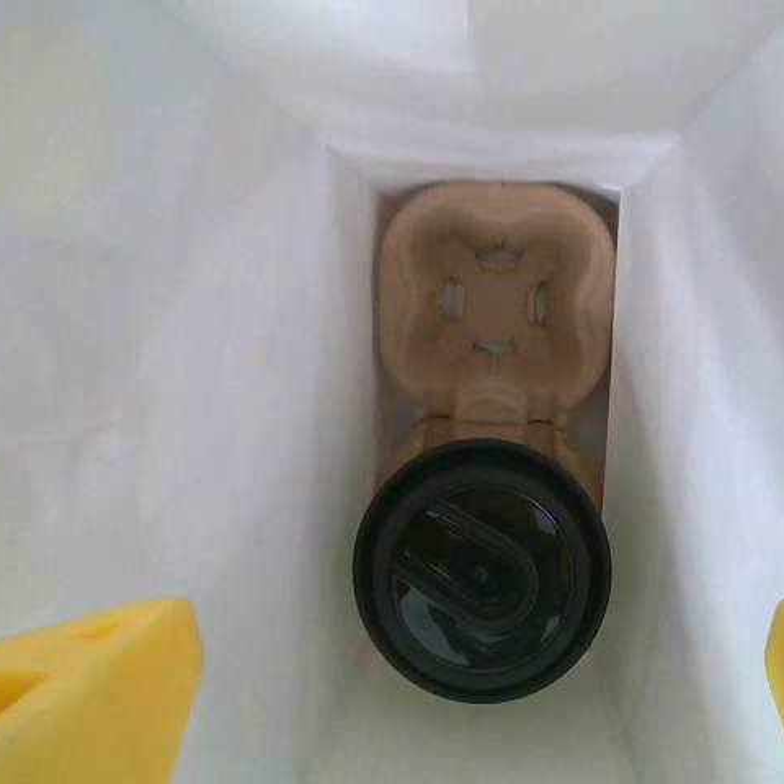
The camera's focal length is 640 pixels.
A helper must lay a rope straight from the camera to one object. Which requires the longest rope, the brown cardboard cup carrier @ (495, 294) or the takeout coffee @ (482, 569)?
A: the takeout coffee
B: the brown cardboard cup carrier
Answer: B
Suppose someone stood far beyond both objects, looking straight back toward the camera. Which would be nearer to them, the takeout coffee @ (482, 569) or the brown cardboard cup carrier @ (495, 294)?
A: the brown cardboard cup carrier
B: the takeout coffee
Answer: A
